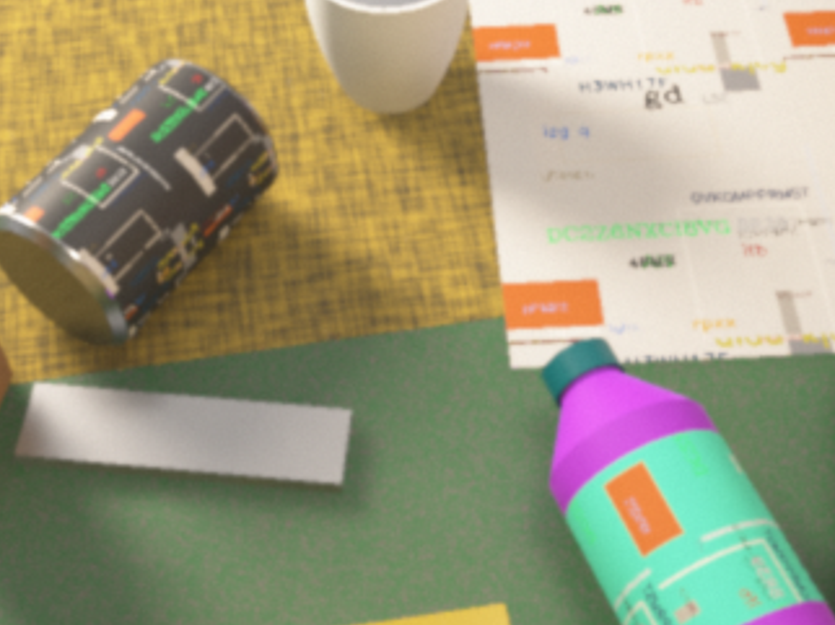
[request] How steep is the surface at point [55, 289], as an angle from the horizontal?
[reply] roughly 90°
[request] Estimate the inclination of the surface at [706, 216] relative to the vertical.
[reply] roughly 90°
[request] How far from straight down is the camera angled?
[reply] roughly 34°
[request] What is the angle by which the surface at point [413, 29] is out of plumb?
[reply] roughly 3°
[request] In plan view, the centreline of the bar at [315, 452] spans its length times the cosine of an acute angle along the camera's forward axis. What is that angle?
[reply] roughly 85°
